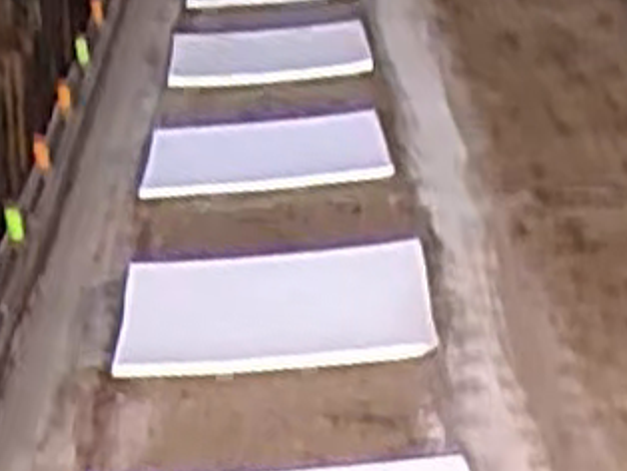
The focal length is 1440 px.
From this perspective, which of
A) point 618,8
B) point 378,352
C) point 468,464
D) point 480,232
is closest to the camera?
point 468,464

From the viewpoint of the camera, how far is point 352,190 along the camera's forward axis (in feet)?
4.72

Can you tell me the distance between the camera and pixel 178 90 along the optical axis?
65.64 inches

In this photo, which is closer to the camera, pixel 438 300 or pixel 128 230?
pixel 438 300

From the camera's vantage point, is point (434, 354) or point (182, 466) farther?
point (434, 354)

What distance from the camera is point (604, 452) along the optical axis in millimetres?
1051

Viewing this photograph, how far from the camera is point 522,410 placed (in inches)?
42.94

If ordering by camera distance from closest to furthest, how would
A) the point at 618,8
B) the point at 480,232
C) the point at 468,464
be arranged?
the point at 468,464
the point at 480,232
the point at 618,8

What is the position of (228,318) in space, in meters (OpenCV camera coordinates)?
(-0.071, 0.069, 1.205)

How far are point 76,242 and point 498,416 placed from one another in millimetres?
471

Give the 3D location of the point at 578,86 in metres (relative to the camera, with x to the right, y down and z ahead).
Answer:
(0.286, -0.161, 1.572)

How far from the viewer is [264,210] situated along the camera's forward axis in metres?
1.42

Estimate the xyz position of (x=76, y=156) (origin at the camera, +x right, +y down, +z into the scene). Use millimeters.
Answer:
(-244, -81, 1477)

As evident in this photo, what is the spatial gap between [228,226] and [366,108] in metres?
0.26

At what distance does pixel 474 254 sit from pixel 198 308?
10.90 inches

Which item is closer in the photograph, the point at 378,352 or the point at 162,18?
the point at 378,352

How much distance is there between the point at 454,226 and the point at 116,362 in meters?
0.40

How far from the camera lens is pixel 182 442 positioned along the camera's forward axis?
1.05 metres

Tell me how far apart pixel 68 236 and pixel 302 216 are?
23.2 cm

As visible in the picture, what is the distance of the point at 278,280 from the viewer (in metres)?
1.26

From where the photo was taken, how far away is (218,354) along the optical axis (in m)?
1.14

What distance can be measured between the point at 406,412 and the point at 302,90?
0.60 metres

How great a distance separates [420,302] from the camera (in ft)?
3.97
